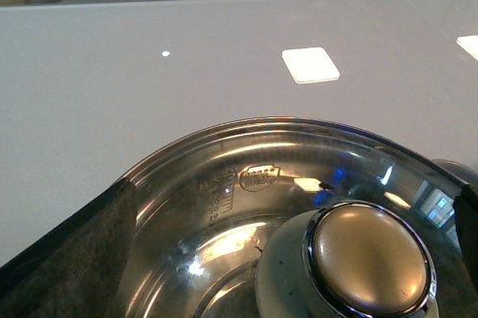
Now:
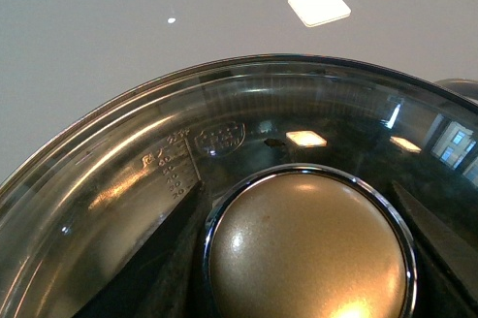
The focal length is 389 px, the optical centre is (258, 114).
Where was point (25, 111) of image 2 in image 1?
[63, 123]
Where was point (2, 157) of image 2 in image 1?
[39, 162]
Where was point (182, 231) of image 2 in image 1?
on the gripper
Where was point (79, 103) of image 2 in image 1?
[113, 124]
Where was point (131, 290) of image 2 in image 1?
on the gripper
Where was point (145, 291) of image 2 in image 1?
on the gripper
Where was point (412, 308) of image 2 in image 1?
on the gripper
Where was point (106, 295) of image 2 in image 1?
on the gripper
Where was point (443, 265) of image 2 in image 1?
on the gripper
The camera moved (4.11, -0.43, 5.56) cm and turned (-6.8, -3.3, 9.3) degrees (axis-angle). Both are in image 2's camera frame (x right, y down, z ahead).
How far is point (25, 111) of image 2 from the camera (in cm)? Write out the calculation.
Same point in image 1: (63, 123)
Lens distortion: small
With the camera's turn undone = (63, 123) rotated by (6.8, 3.3, -9.3) degrees = (90, 106)
Shift in x = 90 - 25 = 65 px
Pixels from centre = 90 - 258 = -168 px
Depth = (focal length * move right - pixels from centre * move ahead) / shift = (389 * 4.11 - (-168) * 5.56) / 65 = (1598.79 - (-934.08)) / 65 = 2532.87 / 65 = 39.0 cm
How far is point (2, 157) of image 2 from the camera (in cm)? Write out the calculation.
Same point in image 1: (39, 162)
Lens distortion: small
With the camera's turn undone = (39, 162) rotated by (6.8, 3.3, -9.3) degrees = (76, 147)
Shift in x = 76 - 2 = 74 px
Pixels from centre = 76 - 258 = -182 px
Depth = (focal length * move right - pixels from centre * move ahead) / shift = (389 * 4.11 - (-182) * 5.56) / 74 = (1598.79 - (-1011.92)) / 74 = 2610.71 / 74 = 35.3 cm
